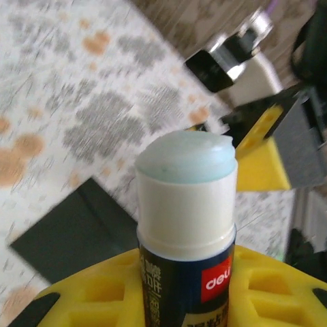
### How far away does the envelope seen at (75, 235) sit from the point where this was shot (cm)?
30.7 cm

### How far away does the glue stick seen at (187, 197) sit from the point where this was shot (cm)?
5.4 cm

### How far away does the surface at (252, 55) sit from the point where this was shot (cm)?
21.0 cm

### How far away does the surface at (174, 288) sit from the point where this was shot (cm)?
6.1 cm

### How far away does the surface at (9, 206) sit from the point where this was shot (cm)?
28.6 cm

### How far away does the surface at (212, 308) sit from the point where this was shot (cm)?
6.4 cm

